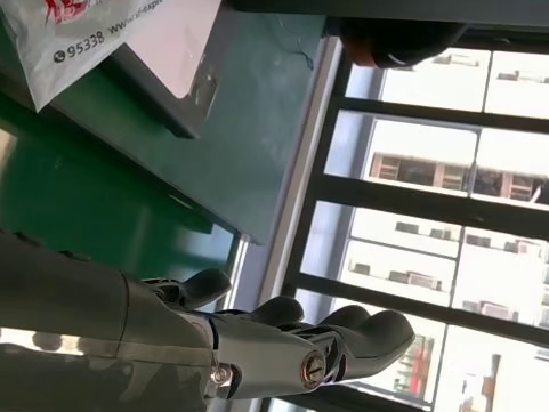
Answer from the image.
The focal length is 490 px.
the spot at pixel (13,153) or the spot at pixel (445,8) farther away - the spot at pixel (445,8)
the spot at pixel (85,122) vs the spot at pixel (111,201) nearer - the spot at pixel (85,122)
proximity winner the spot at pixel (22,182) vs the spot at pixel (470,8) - the spot at pixel (22,182)
